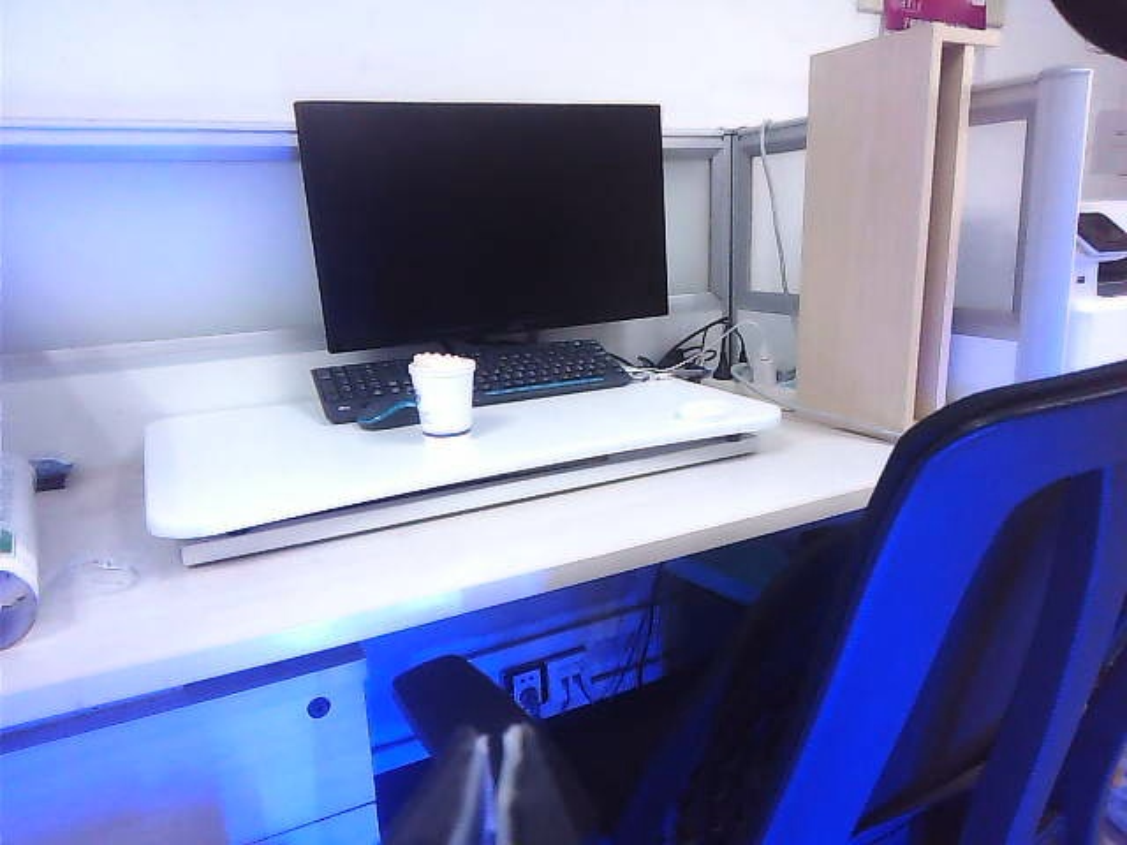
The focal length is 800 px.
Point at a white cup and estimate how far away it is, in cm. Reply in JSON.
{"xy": [444, 393], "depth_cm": 93.9}
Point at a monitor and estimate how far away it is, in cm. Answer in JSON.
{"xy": [479, 219], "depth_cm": 120.1}
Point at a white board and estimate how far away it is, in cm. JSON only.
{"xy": [265, 469], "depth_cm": 88.0}
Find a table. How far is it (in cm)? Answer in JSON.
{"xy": [529, 565], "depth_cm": 74.7}
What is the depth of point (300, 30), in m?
1.145
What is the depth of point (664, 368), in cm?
142.6
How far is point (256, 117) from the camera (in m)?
1.143
